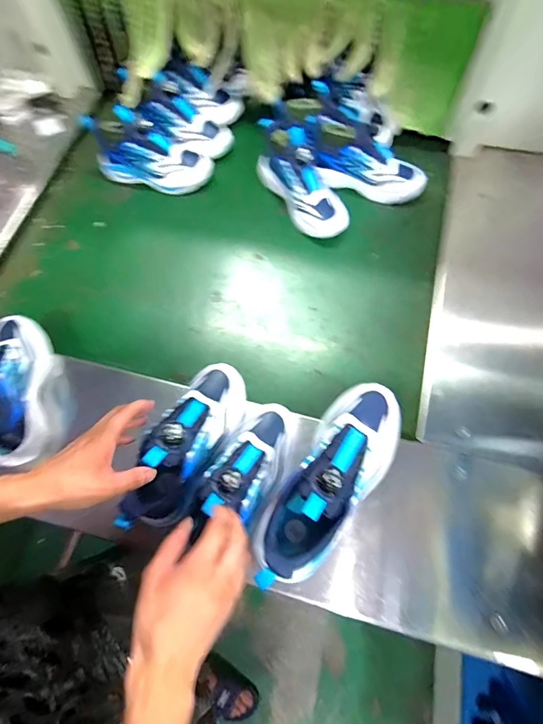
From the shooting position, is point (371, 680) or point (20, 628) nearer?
point (20, 628)

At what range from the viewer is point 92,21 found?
0.80 meters

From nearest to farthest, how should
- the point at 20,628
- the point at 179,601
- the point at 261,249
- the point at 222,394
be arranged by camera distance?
the point at 179,601 < the point at 20,628 < the point at 222,394 < the point at 261,249

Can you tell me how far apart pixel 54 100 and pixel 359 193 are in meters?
0.72

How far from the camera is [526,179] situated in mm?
732

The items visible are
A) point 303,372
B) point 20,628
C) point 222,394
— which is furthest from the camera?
point 303,372

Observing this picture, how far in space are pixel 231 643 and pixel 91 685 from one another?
2.658ft

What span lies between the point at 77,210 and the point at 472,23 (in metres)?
0.77

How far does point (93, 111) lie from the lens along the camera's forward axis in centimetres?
85.6

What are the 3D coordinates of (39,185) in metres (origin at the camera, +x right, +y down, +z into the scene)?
(-0.470, -0.357, 0.791)

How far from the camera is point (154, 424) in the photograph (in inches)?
19.34

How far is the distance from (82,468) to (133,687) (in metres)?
0.19

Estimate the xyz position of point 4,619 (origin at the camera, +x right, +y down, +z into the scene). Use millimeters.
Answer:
(-263, 255, 387)

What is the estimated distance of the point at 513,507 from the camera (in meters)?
0.66

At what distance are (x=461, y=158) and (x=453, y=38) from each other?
19.1 cm

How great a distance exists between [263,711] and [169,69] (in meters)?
1.51

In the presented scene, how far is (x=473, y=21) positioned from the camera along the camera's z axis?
622 mm

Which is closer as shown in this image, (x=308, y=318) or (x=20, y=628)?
(x=20, y=628)

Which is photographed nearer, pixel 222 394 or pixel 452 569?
pixel 222 394

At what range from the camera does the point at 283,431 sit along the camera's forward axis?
0.54 metres

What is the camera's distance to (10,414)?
0.52 m

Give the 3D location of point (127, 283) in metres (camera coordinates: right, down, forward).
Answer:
(-0.269, -0.147, 0.732)

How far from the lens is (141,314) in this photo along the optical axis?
0.69 m
